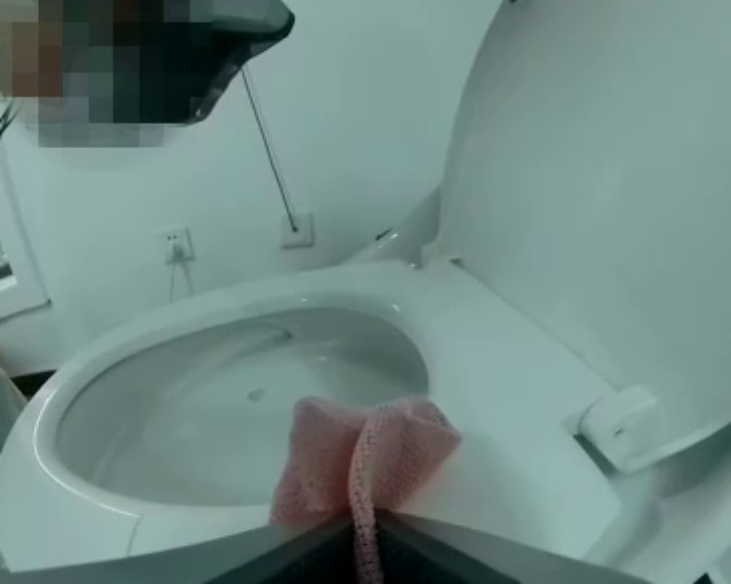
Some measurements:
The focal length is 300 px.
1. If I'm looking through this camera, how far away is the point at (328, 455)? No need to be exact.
That's 0.10 metres.
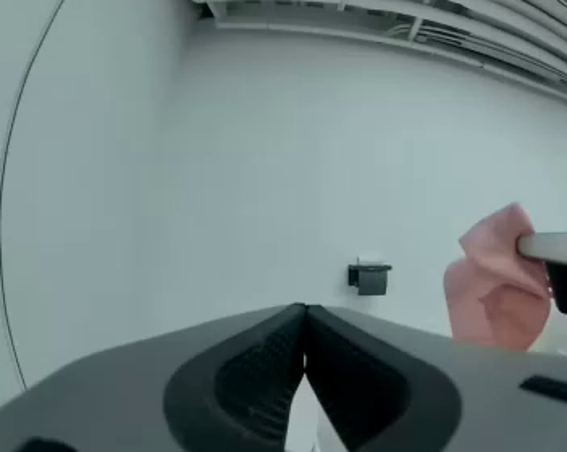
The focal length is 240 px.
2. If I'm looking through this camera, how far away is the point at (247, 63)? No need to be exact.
That's 1.30 metres.
